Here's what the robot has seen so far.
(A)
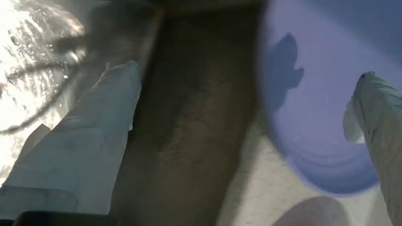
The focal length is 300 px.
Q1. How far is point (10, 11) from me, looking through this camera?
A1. 306 millimetres.

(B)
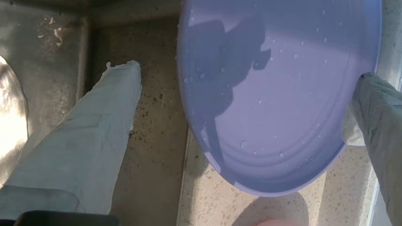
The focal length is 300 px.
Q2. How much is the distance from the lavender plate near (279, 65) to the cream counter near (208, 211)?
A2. 115 millimetres.

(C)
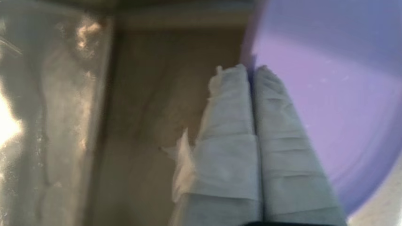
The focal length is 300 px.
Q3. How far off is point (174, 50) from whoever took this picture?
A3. 253 millimetres.

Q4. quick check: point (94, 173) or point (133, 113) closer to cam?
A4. Point (133, 113).

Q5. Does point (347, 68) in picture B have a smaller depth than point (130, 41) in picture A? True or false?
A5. True.

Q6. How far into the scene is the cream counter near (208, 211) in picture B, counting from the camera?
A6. 218 millimetres.

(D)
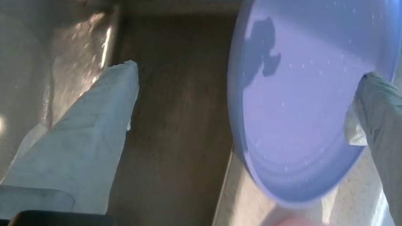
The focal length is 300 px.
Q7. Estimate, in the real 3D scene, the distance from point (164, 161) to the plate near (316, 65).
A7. 153 millimetres.

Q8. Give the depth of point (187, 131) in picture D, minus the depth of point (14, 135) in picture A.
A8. -76 millimetres.

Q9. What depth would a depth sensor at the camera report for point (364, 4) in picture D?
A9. 222 millimetres.

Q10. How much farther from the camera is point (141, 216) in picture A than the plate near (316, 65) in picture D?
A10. 97 millimetres.

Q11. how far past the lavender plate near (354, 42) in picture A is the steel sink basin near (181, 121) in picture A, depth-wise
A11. 77 millimetres.

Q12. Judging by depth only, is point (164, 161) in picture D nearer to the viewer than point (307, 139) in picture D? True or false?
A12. False.

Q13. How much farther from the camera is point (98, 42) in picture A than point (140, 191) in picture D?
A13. 49 millimetres.

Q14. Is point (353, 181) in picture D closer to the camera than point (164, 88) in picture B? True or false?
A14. False.

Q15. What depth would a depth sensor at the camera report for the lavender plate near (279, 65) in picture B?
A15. 211 millimetres.

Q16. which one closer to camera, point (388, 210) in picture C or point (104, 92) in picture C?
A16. Point (388, 210) in picture C.

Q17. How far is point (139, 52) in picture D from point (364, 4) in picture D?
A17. 215 millimetres.

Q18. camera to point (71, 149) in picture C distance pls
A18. 345 millimetres.

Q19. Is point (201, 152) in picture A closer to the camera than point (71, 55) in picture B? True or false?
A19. True.

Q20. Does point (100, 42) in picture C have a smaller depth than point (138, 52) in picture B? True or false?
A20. False.

